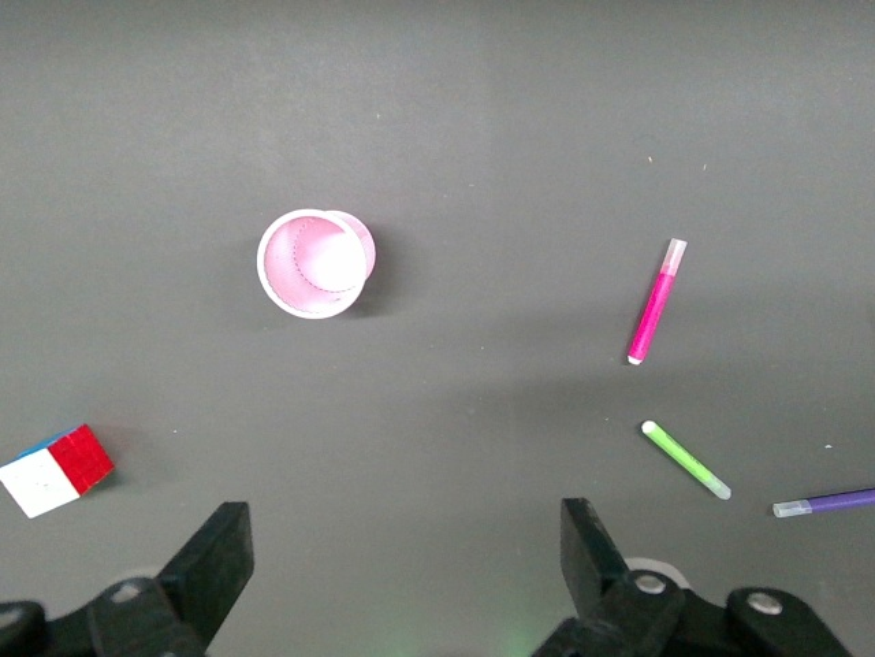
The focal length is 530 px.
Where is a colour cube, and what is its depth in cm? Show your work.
Pixel: (52, 472)
Opposite edges: (38, 444), (73, 499)
Span in the image = √((73 - 38)² + (499 - 444)²) = 65 px
Physical span ≈ 6.6 cm
Distance from the camera = focal length × physical span / span in the image = 530 × 6.6 / 65 = 53.8 cm
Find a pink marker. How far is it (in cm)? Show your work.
Pixel: (663, 284)
Opposite edges: (633, 364), (680, 240)
Span in the image = √((680 - 633)² + (364 - 240)²) = 133 px
Physical span ≈ 13.3 cm
Distance from the camera = focal length × physical span / span in the image = 530 × 13.3 / 133 = 53.0 cm
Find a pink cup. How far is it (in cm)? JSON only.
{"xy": [317, 253], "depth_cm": 52.6}
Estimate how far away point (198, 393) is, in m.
0.567
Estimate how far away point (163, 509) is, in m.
0.602
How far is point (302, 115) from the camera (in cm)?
49.8
